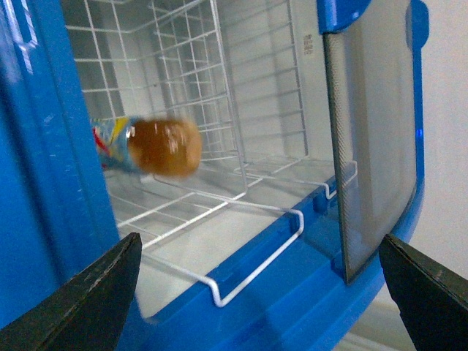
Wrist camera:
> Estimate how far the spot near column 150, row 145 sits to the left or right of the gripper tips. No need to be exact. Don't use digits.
left ten centimetres
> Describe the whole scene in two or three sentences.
The camera looks at a tilted angle into a blue-framed compartment with a pale interior and white wire racks. A blurry orange item with some blue and white on it is inside. Two dark gripper fingers show at the lower edges of the view.
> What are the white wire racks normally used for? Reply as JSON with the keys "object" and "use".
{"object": "white wire racks", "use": "holding or supporting items"}
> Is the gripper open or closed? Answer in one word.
Open
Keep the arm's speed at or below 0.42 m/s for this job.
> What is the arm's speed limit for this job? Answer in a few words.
0.42 m/s
